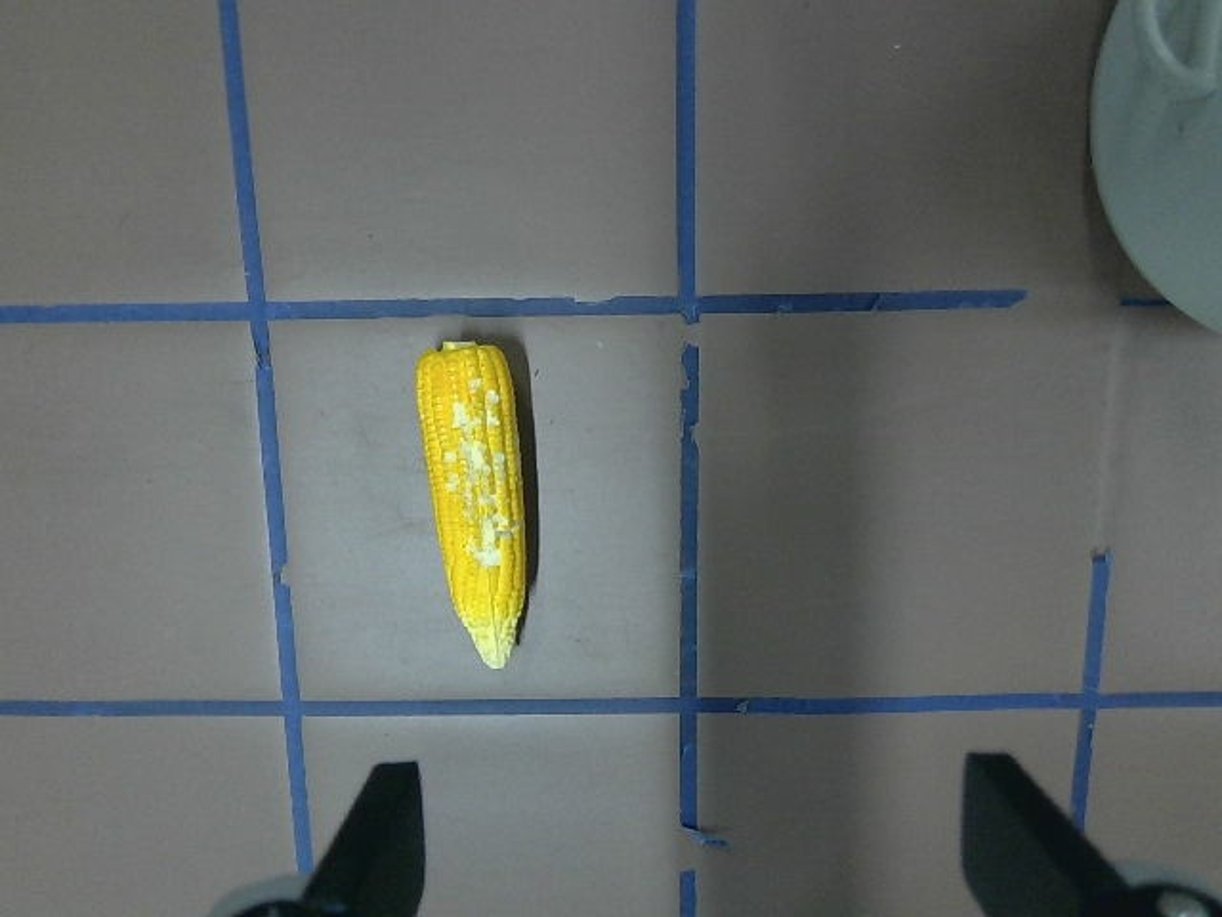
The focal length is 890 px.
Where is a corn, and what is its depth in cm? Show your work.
Location: (464, 390)
Edges: (459, 343), (495, 667)
Span in pixels = √((495 − 459)² + (667 − 343)²) = 326 px
Real span ≈ 18.1 cm
Depth = focal length × real span ÷ span in pixels = 890 × 18.1 ÷ 326 = 49.4 cm
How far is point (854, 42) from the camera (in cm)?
45.5
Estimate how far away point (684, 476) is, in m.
0.502
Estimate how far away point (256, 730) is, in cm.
53.6
